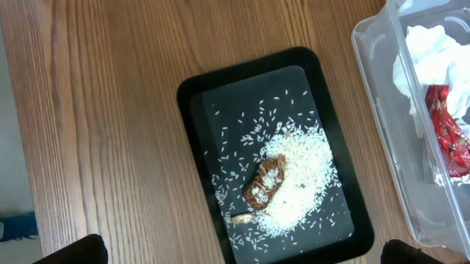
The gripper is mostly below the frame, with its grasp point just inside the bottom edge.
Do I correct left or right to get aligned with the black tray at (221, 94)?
left
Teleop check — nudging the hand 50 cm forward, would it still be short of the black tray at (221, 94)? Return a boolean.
false
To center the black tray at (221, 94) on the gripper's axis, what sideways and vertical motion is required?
3.3 cm left, 3.4 cm down
